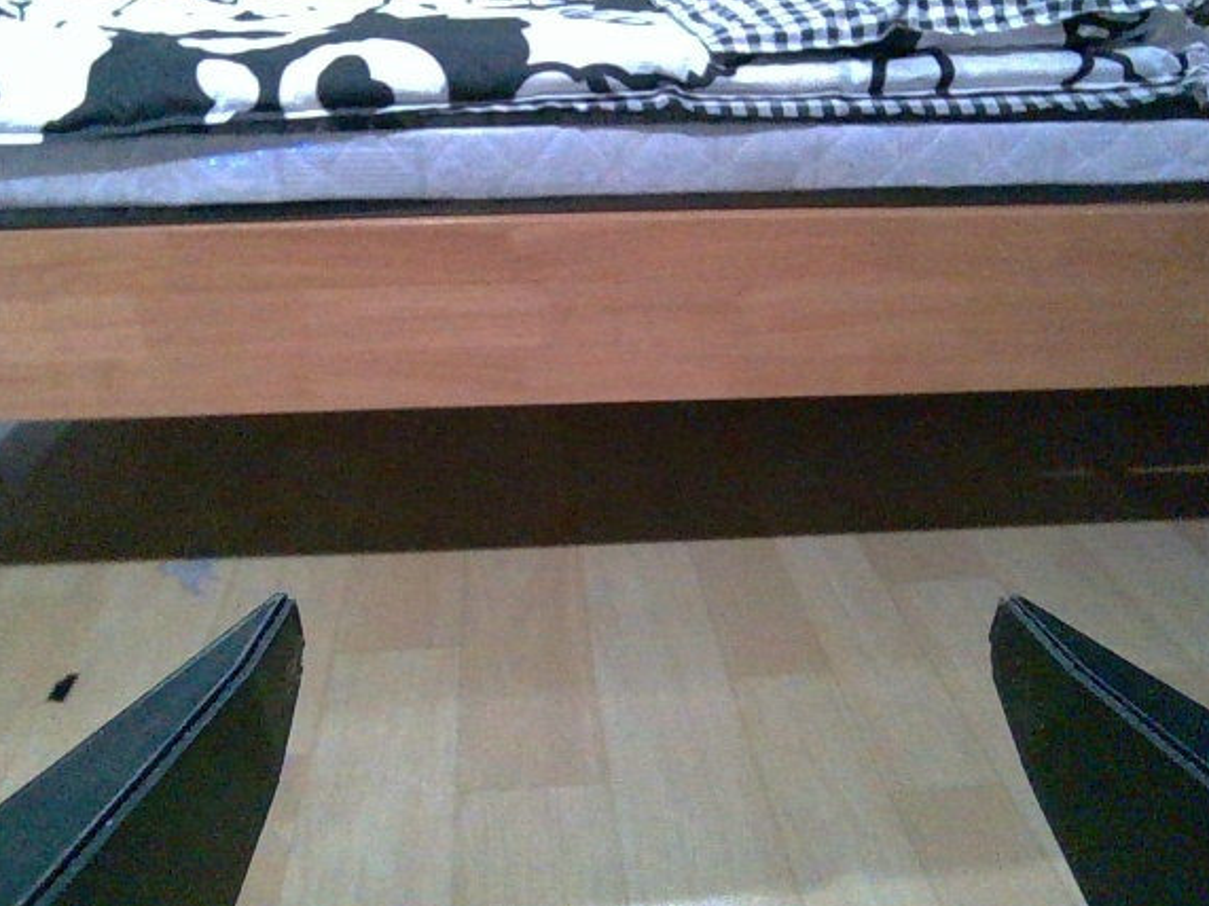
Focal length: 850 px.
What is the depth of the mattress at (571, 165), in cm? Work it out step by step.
Real span ~ 5.6 cm
Opposite edges: (570, 125), (572, 197)
Apparent span = sqrt((572 - 570)**2 + (197 - 125)**2) = 72 px
Depth = focal length * real span / apparent span = 850 * 5.6 / 72 = 66.1 cm
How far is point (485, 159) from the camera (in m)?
0.67
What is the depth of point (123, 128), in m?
0.62
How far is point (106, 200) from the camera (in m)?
0.65
